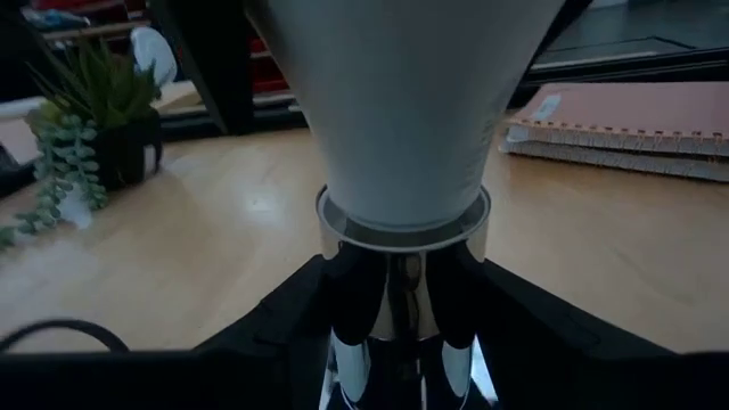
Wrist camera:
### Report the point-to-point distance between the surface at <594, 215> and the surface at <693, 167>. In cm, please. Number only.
6.8

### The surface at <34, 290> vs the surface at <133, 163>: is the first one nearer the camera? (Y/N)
Y

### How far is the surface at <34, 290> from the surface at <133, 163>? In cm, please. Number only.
14.6

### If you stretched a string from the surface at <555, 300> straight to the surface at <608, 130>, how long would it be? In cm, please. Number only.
19.7

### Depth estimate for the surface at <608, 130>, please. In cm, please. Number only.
22.5

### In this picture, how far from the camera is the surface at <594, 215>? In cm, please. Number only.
20.2

